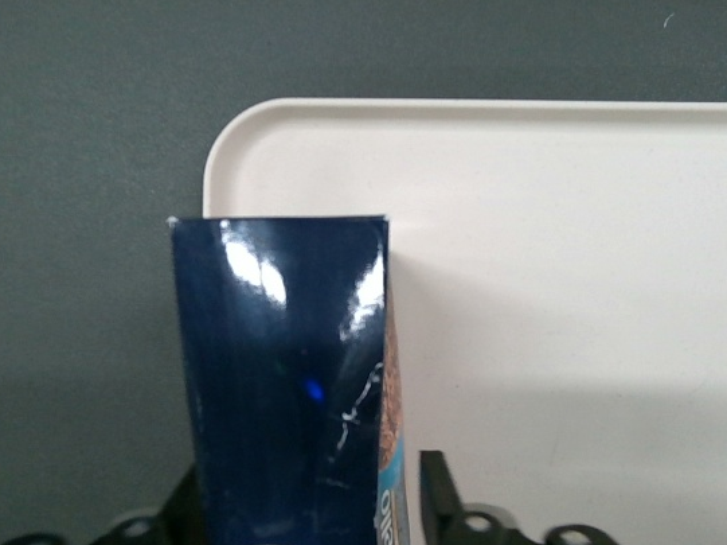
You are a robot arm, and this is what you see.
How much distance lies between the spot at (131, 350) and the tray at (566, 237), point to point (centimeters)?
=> roughly 18.6 centimeters
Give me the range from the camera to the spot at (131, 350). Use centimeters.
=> 21.9 centimeters, roughly.
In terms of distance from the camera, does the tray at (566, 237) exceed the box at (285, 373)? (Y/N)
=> Y
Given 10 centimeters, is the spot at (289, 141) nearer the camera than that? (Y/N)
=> N
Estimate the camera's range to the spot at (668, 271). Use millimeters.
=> It's roughly 206 millimeters from the lens.
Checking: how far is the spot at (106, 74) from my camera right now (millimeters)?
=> I'd estimate 221 millimeters.
